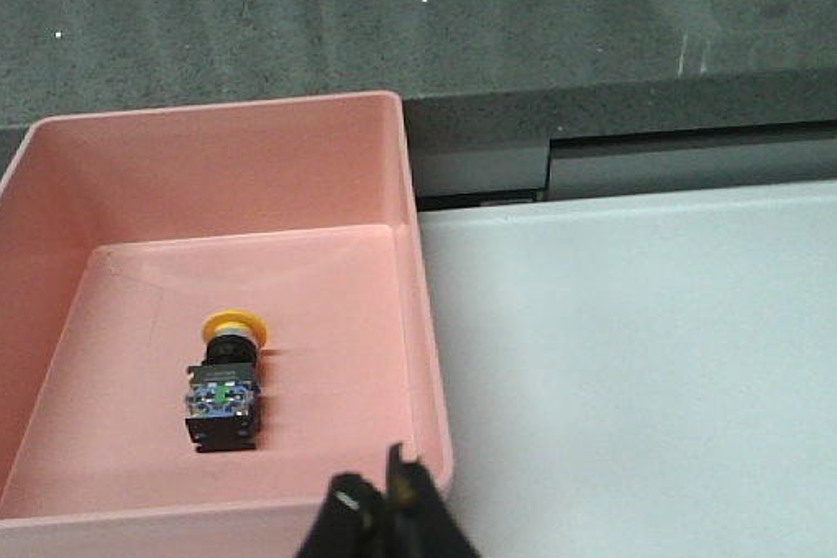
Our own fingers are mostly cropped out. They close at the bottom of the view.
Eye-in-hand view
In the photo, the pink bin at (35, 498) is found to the left of the gripper.
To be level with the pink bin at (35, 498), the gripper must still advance 262 mm.
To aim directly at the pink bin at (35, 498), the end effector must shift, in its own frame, down.
